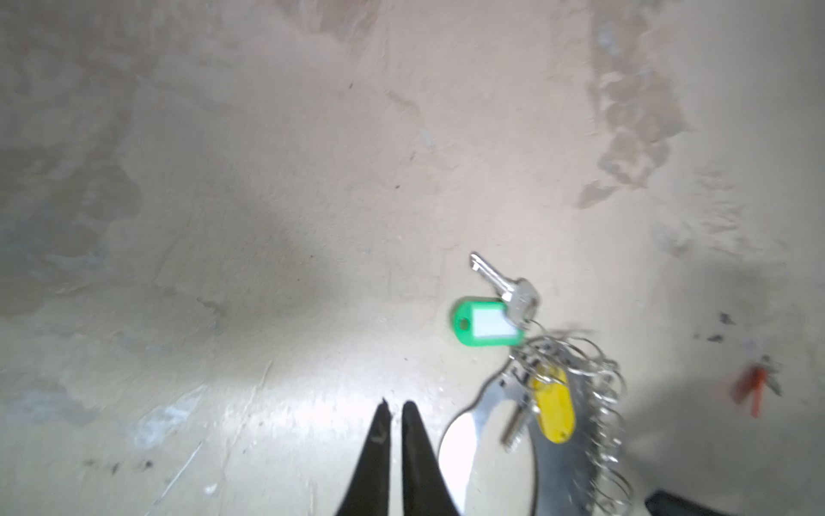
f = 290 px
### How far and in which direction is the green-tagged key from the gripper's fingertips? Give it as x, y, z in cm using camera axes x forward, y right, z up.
(6.7, 4.9, 1.0)

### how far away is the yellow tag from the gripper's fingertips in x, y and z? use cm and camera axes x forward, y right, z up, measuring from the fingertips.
(8.7, 10.2, -4.7)

